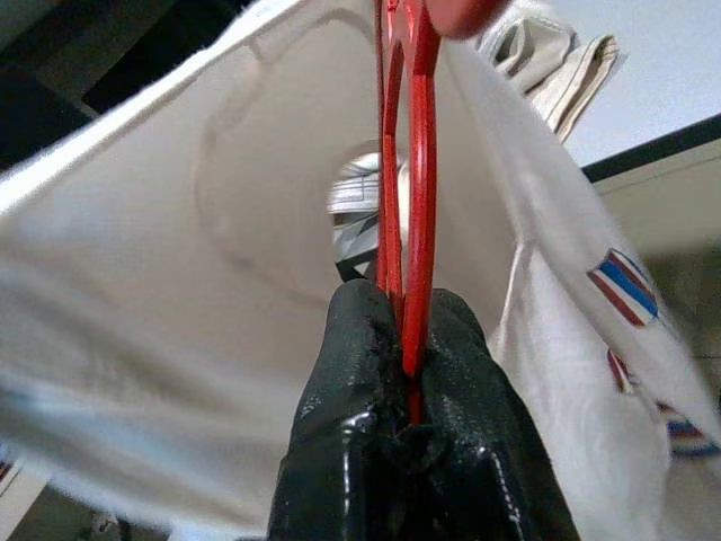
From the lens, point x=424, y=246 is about 6.2cm away.
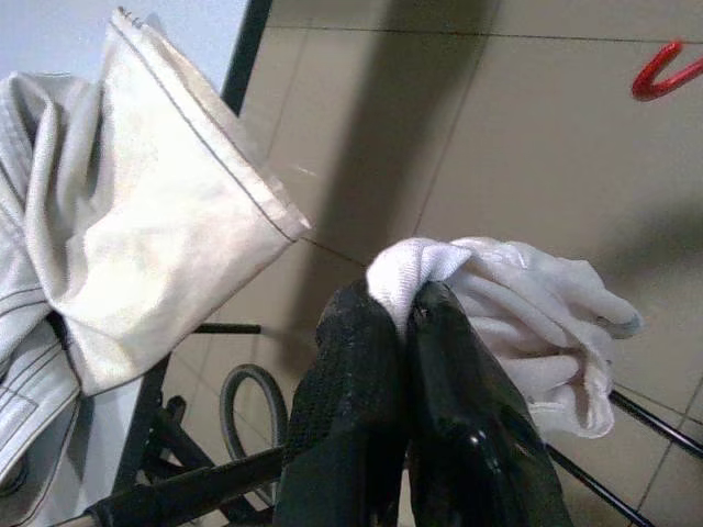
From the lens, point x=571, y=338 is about 11.3cm away.
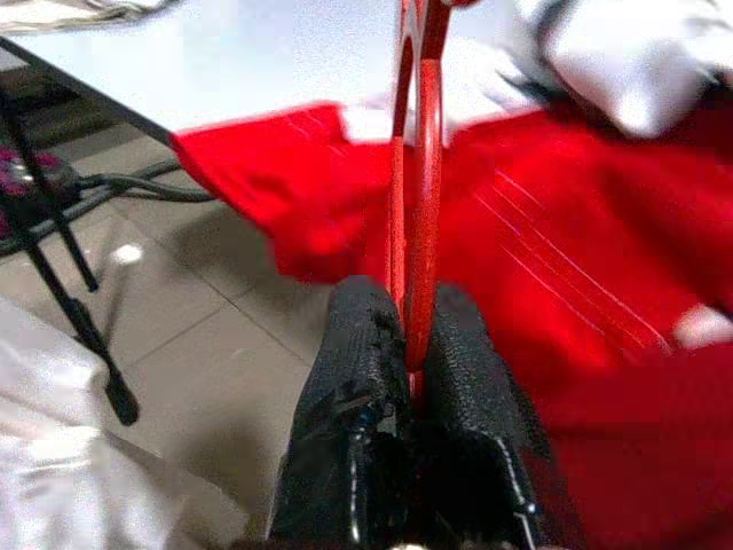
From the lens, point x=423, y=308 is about 7.1cm away.
